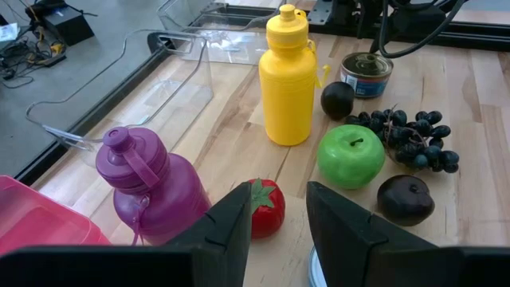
Prompt: wrist camera vertical offset from the tool axis to the purple bottle located at column 162, row 202
Tell me briefly.
Response: Moving 52 mm down aligns it.

Prompt: wrist camera vertical offset from the tool axis to the small red tomato located at column 268, row 200
Tell me briefly.
Response: Moving 95 mm down aligns it.

Prompt: Compute the distance from the fingertips to the green apple located at column 351, row 156. Tell me briefly.
Response: I estimate 212 mm.

Prompt: Looking at the image, how far left or right of the fingertips is the purple bottle located at column 162, row 202? Tell me briefly.
Response: About 83 mm left, I think.

Prompt: Tell me how far into the scene the purple bottle located at column 162, row 202 sits, measured from the camera. Tell me briefly.
Response: Depth: 196 mm.

Prompt: Report the depth value at the small red tomato located at column 268, row 200. Answer in a sentence.
Response: The small red tomato located at column 268, row 200 sits about 279 mm away.

